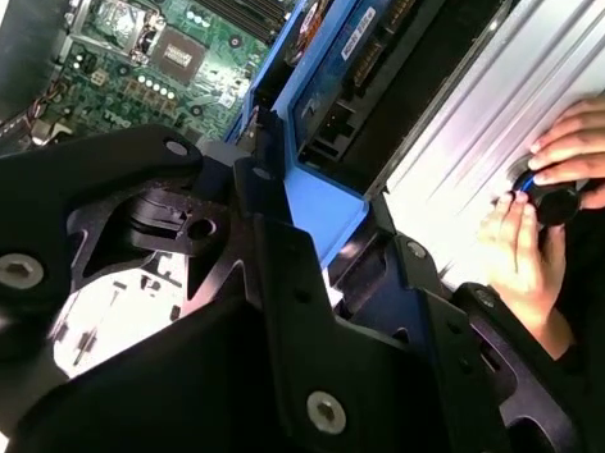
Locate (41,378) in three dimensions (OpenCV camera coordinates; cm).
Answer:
(-3.4, 2.0, 6.6)

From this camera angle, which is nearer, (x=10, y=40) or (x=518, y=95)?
(x=10, y=40)

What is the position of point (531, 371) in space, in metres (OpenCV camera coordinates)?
(0.047, 0.030, 0.107)

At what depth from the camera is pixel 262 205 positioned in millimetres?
104

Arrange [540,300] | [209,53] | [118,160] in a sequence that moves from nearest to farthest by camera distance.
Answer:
1. [118,160]
2. [209,53]
3. [540,300]

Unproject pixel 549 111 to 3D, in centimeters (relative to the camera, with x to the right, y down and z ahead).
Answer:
(24.6, -11.5, 50.8)

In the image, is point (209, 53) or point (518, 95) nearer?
point (209, 53)

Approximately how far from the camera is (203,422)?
2.57 inches

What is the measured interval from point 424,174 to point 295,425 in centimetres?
49.8

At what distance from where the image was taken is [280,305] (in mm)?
79

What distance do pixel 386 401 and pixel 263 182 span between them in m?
0.052

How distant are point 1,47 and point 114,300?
331mm

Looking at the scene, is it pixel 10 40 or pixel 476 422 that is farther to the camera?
pixel 10 40

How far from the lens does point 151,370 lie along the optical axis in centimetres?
6.8

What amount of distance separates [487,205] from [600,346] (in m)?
0.253

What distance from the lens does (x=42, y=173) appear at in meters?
0.081

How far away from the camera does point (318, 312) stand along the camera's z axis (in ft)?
0.271

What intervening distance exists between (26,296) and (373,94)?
0.096 m

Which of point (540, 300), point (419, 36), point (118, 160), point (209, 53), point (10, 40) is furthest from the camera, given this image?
point (540, 300)

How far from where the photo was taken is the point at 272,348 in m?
0.072

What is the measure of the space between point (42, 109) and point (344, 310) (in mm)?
435

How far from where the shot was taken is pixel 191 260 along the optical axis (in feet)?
0.361

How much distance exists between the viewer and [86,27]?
41.8 cm
